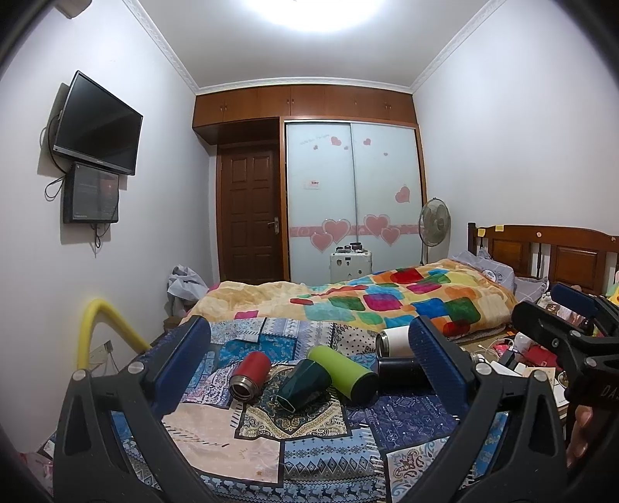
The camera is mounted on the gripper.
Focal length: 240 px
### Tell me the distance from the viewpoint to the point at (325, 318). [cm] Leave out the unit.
79.5

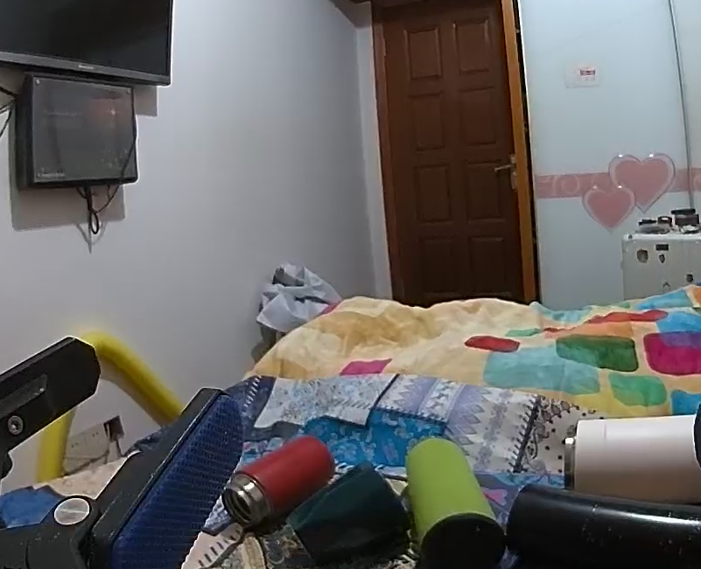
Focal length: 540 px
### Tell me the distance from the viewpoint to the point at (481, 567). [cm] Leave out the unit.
36.6

